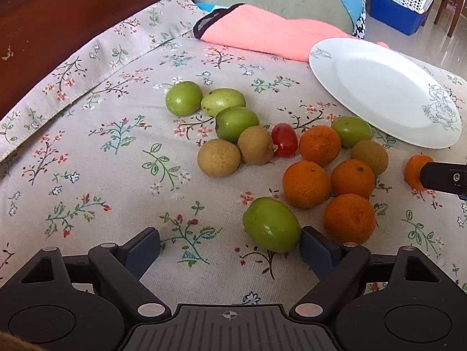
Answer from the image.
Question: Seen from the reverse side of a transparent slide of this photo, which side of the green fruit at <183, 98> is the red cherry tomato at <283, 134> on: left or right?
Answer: Left

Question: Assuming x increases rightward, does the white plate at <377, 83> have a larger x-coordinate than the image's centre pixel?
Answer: Yes

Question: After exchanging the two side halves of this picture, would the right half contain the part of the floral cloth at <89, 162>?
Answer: Yes

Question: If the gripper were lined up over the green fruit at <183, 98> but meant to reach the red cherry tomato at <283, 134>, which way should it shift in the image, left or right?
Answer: Right

